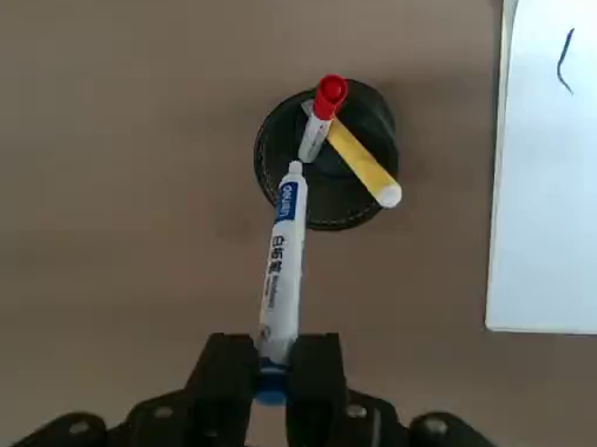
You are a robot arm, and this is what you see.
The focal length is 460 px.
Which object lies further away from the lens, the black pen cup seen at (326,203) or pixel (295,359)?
black pen cup seen at (326,203)
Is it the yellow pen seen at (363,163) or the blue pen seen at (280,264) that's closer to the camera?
blue pen
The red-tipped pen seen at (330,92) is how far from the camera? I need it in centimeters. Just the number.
23.2
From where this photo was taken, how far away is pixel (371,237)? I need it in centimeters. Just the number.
39.6
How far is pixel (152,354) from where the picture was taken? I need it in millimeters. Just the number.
503
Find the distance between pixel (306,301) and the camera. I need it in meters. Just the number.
0.436
